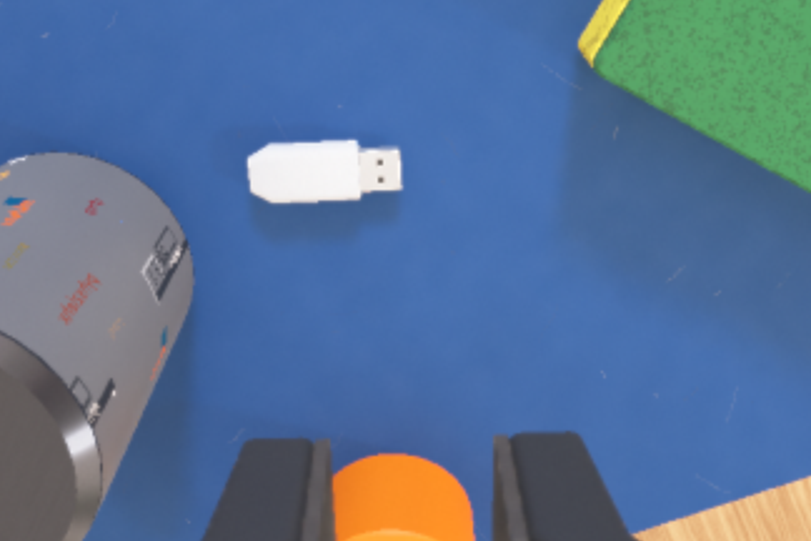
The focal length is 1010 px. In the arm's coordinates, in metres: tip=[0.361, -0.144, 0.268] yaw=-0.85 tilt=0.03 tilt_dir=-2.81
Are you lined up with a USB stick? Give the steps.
USB stick: pixel (321, 171)
Going straight down, the gripper lands at: (411, 122)
Gap right in the picture ≈ -0.026 m
Gap up in the picture ≈ -0.012 m
Picture right, in the arm's axes = (cos(yaw), sin(yaw)) = (cos(-0.85), sin(-0.85)) = (0.660, -0.751)
Picture up, in the arm's axes = (-sin(yaw), cos(yaw)) = (0.751, 0.660)
Move = gap right × picture right + gap up × picture up = -0.026 × (0.660, -0.751) + (-0.012) × (0.751, 0.660) = (-0.026, 0.012) m
Target = tip + move = (0.361, -0.144) + (-0.026, 0.012) = (0.335, -0.132) m
Distance to move = √((-0.026)² + 0.012²) = 0.029 m
Lined up (within 0.02 m)? 0.029 ≥ 0.02, so no
